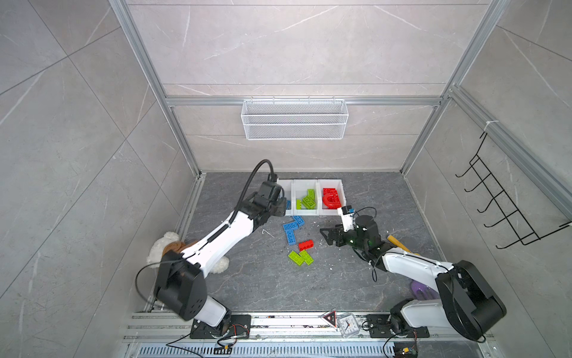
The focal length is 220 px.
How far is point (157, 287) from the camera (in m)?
0.45
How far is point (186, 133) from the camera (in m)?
1.08
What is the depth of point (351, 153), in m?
1.18
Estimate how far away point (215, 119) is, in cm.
102.2
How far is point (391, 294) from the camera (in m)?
0.82
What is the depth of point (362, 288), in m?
0.84
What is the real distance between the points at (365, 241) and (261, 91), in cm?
72.0
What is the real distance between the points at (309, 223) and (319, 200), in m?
0.12
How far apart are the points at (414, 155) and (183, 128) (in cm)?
119.3
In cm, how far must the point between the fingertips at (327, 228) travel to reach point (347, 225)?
10.9
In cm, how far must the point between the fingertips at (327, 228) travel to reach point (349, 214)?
13.3
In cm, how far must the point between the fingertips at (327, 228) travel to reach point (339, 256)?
13.8
